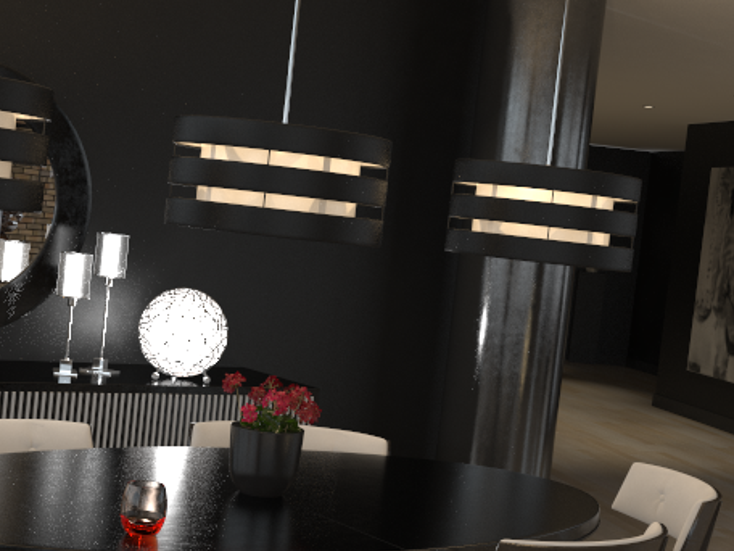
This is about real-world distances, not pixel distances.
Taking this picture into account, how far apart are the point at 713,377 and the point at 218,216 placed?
997 cm

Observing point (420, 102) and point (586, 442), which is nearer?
point (420, 102)

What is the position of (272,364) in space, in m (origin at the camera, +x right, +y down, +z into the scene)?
(-0.43, 0.41, 6.45)

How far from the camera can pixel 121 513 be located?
2987mm

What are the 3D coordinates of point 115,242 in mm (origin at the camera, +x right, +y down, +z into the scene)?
(-990, -129, 5623)

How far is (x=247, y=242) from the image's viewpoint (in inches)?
248

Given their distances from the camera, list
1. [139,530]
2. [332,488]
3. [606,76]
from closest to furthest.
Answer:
[139,530] → [332,488] → [606,76]

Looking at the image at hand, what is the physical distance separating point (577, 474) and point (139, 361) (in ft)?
13.0

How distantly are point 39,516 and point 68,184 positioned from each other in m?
2.87

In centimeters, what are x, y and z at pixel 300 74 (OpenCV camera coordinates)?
(-30, -90, 639)

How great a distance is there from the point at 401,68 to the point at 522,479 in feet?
9.85

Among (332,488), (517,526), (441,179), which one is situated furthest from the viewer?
(441,179)

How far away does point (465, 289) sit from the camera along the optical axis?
259 inches

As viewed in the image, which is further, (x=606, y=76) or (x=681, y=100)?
(x=681, y=100)

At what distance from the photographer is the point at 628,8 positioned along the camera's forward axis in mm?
7476

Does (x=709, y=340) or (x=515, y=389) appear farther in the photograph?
(x=709, y=340)

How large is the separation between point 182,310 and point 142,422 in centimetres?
47

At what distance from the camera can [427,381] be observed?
23.0 feet

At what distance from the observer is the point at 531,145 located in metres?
6.42

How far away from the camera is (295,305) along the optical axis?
6.49m

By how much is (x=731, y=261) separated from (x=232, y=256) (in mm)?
7218

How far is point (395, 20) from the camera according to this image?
6.67 meters

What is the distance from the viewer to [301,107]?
6.41 metres
